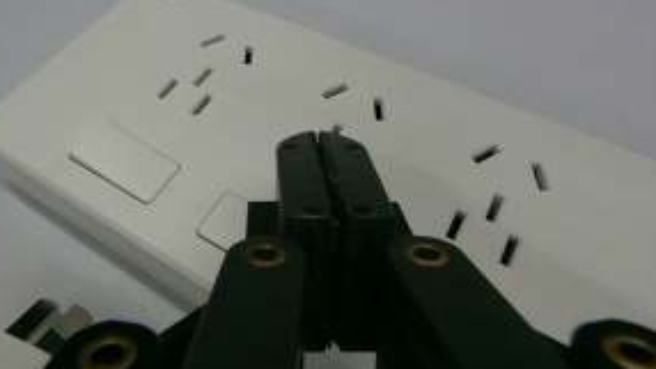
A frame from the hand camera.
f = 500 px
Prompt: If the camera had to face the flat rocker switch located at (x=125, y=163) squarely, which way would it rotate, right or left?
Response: left

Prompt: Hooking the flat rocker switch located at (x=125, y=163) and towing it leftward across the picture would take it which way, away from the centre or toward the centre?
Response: away from the centre

